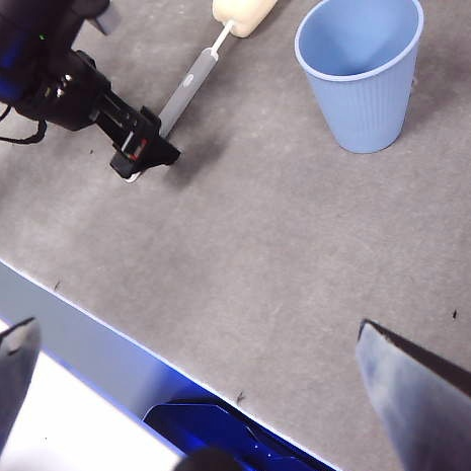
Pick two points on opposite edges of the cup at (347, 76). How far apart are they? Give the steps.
Real size ≈ 7.3 cm
Endpoints: (307, 76), (413, 76)
Apparent size = 413 - 307 = 106 px
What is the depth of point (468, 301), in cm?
31.0
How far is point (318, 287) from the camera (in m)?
0.353
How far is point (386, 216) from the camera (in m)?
0.355
